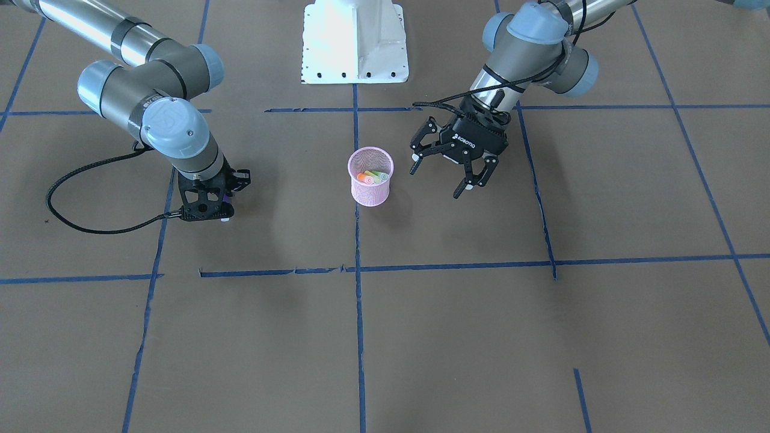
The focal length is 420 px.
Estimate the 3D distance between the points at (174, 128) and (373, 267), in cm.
43.8
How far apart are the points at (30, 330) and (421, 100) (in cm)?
92.4
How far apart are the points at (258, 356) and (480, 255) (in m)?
0.474
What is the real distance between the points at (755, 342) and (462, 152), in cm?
69.4
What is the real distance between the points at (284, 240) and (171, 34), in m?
0.660
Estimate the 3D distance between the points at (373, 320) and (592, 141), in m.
0.666
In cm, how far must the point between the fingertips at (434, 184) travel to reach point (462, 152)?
8.4
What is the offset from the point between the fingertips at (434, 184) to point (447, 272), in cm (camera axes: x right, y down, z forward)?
3.7, 17.2, 8.3
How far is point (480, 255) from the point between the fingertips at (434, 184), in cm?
19.9
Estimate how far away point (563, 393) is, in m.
0.751
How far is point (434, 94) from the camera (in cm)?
102.0
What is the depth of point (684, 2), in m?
1.202
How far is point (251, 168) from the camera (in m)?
0.920
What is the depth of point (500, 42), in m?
0.620
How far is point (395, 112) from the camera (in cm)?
100.1
